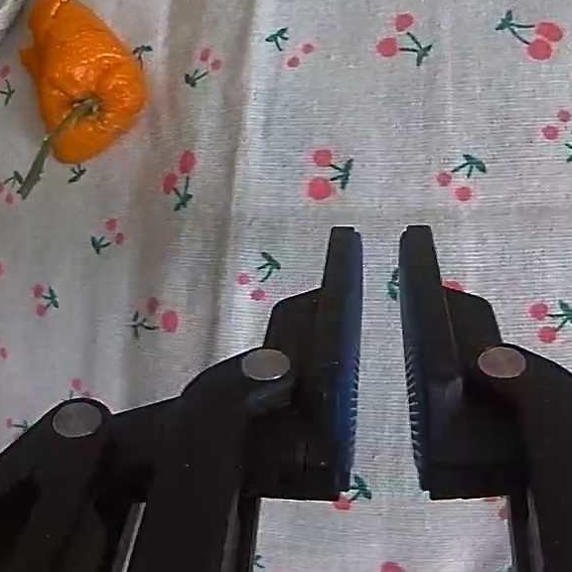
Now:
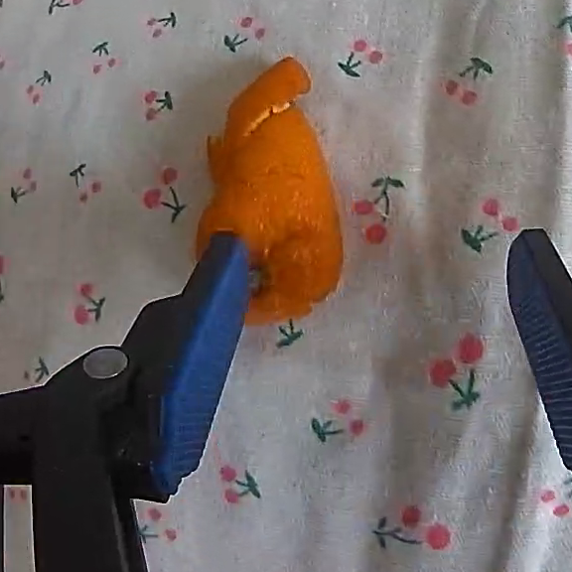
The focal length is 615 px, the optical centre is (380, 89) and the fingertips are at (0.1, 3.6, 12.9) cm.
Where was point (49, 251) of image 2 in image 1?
out of view
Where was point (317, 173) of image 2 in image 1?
[89, 45]
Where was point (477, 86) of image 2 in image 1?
out of view
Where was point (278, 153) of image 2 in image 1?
[65, 35]
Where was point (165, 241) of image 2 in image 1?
[1, 120]
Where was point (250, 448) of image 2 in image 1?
[51, 267]
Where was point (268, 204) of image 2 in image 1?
[58, 72]
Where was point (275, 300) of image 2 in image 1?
[68, 149]
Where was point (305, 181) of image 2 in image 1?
[82, 52]
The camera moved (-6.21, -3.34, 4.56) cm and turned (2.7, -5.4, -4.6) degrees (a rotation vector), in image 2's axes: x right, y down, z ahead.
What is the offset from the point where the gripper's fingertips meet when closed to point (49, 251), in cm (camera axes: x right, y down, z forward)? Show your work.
In image 1: out of view, so can't triangulate
Depth ≈ 17.3 cm
Right of the camera ≈ -10.7 cm
Down from the camera ≈ 5.2 cm
From the fingertips = (right, down, depth) − fingertips = (-10.7, 5.2, 17.3) − (0.1, 3.6, 12.9) = (-10.8, 1.6, 4.4) cm
Between the fingers? no
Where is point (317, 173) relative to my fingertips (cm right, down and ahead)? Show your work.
In image 1: (89, 45)
Lens distortion: too large to triangulate
Depth ≈ 15.1 cm
Right of the camera = (x − centre x) × depth / focal length = (317 − 380) × 15.1 / 615 = -1.5 cm
Down from the camera = (y − centre y) × depth / focal length = (173 − 89) × 15.1 / 615 = 2.1 cm
From the fingertips = (right, down, depth) − fingertips = (-1.5, 2.1, 15.1) − (0.1, 3.6, 12.9) = (-1.6, -1.5, 2.2) cm
Between the fingers? no
